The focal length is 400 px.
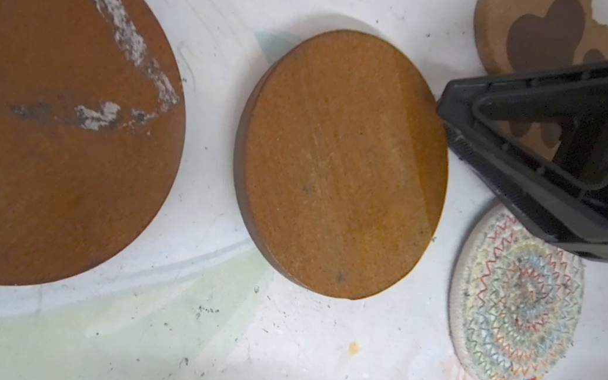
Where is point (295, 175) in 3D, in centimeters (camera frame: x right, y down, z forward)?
(-0.5, -0.5, 16.8)

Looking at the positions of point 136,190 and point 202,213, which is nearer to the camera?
point 136,190

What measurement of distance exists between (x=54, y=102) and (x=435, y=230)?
0.576 feet

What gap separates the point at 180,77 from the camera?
0.473 ft

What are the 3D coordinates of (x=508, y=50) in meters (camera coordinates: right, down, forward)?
(0.105, -0.068, 0.246)

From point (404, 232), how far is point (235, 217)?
0.08 meters

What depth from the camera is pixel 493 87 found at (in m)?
0.19

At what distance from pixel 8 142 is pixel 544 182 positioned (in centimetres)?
19.6

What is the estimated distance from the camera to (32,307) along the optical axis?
12.3 cm

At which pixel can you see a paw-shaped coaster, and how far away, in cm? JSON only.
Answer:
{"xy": [547, 30], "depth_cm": 26.3}

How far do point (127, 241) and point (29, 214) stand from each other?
0.106 feet

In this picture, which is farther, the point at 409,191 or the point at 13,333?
the point at 409,191

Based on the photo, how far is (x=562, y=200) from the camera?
172 millimetres

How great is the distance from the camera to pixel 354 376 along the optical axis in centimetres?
19.6

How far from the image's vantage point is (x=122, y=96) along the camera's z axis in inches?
5.23

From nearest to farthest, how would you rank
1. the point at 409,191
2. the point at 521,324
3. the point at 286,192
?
the point at 286,192 < the point at 409,191 < the point at 521,324

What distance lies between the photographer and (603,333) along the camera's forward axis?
303mm

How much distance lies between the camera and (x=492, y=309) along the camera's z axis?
0.778 ft
